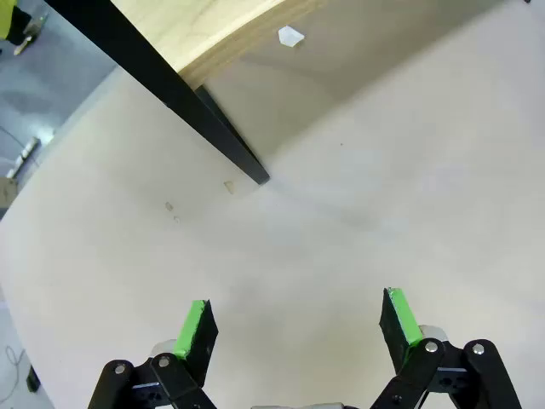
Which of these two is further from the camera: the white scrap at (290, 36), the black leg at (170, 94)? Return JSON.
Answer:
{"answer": "white scrap"}
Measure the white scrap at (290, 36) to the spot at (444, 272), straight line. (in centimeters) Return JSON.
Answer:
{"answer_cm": 25.4}
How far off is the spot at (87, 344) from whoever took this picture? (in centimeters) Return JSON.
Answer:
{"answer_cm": 27.0}
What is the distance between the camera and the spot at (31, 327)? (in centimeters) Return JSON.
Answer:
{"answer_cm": 28.8}
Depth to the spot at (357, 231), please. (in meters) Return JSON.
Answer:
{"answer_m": 0.236}
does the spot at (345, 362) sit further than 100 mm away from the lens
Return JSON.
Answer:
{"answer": true}
